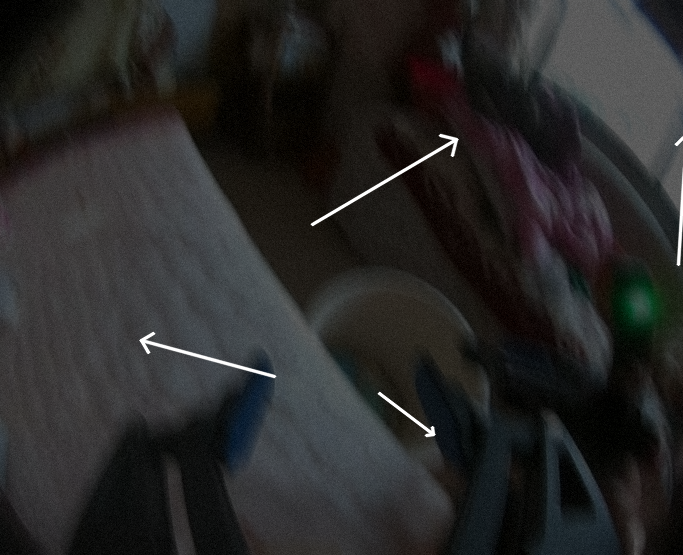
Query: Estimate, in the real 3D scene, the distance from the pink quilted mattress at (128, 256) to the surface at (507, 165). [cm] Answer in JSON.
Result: {"estimate_cm": 70.9}
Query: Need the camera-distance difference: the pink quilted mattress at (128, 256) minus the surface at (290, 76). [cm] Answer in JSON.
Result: {"estimate_cm": -77.3}
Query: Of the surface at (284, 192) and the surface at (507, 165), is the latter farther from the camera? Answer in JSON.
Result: {"estimate": false}
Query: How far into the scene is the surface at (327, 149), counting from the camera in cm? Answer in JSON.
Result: {"estimate_cm": 115.7}
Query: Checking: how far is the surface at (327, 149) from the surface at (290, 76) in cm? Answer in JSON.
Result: {"estimate_cm": 45.8}
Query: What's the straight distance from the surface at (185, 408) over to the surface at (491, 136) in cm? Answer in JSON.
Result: {"estimate_cm": 72.4}
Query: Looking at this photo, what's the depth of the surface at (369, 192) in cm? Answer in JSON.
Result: {"estimate_cm": 77.2}
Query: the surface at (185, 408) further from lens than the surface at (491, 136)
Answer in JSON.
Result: {"estimate": false}
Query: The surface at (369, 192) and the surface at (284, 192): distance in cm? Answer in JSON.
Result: {"estimate_cm": 50.3}
